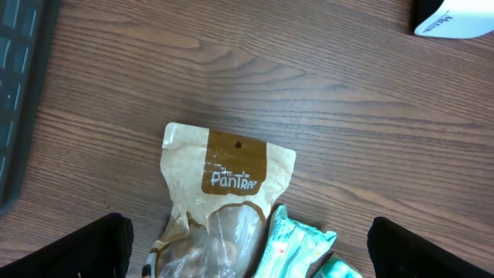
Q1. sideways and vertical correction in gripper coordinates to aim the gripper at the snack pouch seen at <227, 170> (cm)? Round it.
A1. 2 cm left / 7 cm down

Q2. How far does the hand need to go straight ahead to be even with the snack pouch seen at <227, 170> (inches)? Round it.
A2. 6 in

